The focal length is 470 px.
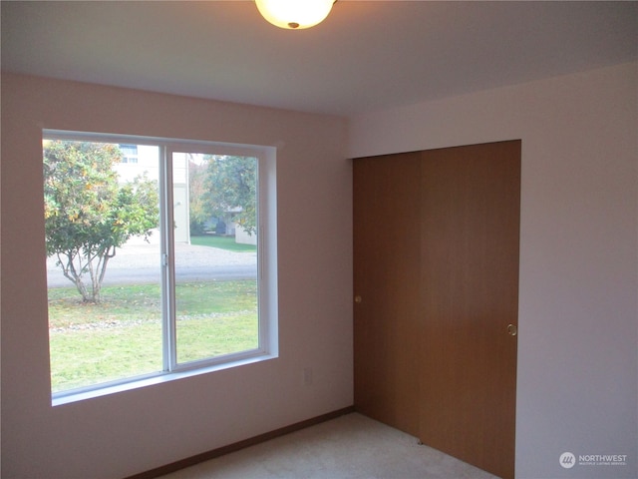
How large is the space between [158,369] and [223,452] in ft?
2.50

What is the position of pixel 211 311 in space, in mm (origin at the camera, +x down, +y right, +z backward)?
(536, -794, -3490)

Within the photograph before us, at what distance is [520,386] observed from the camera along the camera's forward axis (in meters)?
2.90

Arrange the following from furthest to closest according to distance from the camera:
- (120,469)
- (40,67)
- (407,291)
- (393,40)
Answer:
(407,291) → (120,469) → (40,67) → (393,40)

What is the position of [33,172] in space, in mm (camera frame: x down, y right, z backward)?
(-376, -1598, -2635)

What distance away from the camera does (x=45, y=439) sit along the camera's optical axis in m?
2.70

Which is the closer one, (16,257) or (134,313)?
(16,257)

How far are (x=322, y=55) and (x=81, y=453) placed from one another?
104 inches

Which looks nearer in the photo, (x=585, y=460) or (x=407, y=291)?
(x=585, y=460)

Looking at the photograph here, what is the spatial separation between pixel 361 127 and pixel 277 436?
8.33 ft

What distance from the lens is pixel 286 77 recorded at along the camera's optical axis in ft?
8.76

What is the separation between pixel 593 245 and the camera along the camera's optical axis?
2545mm

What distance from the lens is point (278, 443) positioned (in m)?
3.54

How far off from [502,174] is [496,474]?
6.35 feet

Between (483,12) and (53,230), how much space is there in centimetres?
259

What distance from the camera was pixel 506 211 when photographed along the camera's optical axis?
2.97 meters

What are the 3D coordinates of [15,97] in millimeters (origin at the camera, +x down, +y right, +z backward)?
(-775, -1655, -2568)

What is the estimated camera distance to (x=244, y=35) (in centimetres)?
201

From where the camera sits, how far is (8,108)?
2.55 m

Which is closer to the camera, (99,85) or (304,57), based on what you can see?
(304,57)

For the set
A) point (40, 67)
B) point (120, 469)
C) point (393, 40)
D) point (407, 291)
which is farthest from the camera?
point (407, 291)

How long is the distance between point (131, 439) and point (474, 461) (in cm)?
226

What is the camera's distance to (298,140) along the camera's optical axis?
370cm
